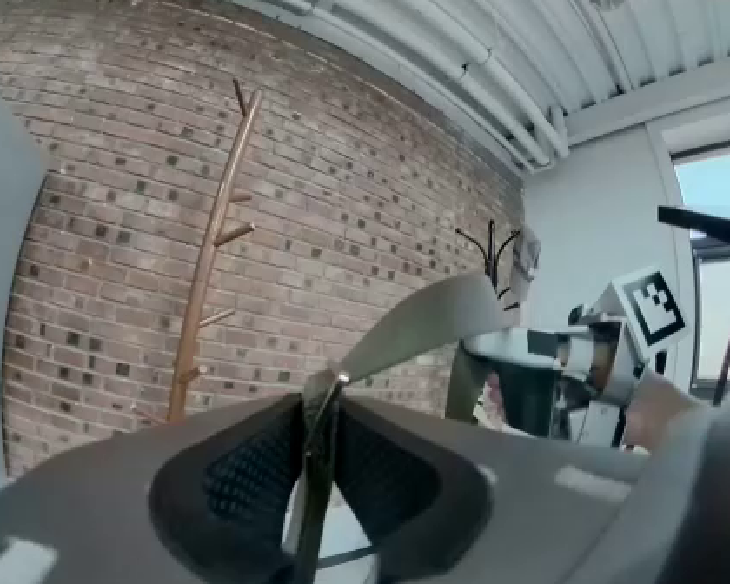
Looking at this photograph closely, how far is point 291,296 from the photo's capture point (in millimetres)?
898

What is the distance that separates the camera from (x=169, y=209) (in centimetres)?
65.7

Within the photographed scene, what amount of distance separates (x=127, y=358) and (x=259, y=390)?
17.66 inches

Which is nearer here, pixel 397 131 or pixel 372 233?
pixel 372 233

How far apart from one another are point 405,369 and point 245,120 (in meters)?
1.133

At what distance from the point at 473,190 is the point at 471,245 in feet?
1.203

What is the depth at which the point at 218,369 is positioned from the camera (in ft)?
2.484

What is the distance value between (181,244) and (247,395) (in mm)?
557

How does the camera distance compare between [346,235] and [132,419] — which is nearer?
[132,419]

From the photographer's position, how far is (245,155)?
0.792 m

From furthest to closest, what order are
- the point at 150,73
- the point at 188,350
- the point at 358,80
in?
the point at 358,80 → the point at 150,73 → the point at 188,350

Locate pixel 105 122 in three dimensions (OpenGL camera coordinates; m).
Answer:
(-0.840, 0.565, -0.498)

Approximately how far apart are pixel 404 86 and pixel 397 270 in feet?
3.536

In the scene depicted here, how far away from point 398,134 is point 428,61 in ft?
1.407

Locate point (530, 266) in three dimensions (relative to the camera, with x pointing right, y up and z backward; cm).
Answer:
(65.7, 8.9, -97.9)

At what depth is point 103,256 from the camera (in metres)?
0.545

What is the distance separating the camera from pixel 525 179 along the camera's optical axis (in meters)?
2.000

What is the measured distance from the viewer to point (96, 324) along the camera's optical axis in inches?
21.09

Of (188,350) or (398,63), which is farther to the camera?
(398,63)

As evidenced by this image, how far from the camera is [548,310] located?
1754 millimetres

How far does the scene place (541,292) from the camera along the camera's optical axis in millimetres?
1813

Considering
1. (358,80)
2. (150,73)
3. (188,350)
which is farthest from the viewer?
(358,80)

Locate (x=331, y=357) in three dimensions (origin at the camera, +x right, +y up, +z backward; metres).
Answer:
(-0.126, -0.253, -0.992)
